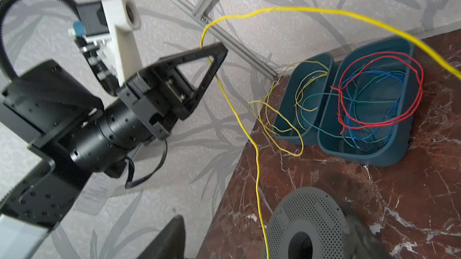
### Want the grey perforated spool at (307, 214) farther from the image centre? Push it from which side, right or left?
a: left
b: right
a

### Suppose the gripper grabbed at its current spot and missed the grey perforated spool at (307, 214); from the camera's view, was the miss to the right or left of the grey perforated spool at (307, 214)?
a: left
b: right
a

